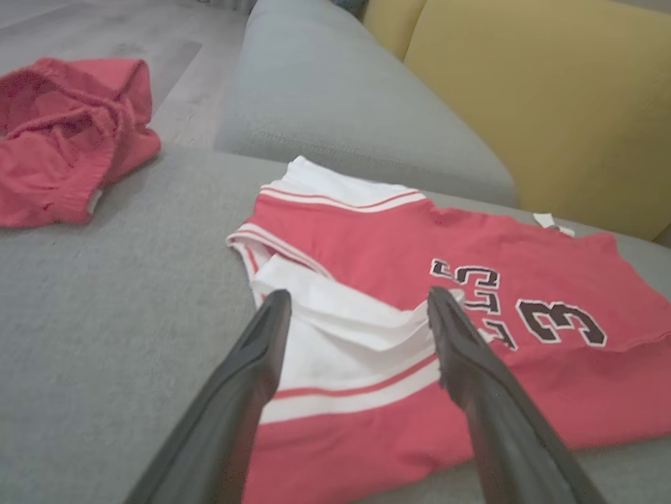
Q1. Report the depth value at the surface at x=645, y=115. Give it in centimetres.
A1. 52.2 centimetres.

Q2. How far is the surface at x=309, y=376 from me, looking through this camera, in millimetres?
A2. 167 millimetres.

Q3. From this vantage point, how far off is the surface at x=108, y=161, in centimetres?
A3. 24.4 centimetres.

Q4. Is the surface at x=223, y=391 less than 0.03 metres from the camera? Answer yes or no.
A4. No.

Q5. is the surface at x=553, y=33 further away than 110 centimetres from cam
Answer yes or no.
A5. No.

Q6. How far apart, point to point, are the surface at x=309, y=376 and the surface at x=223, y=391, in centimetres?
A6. 10.5 centimetres.

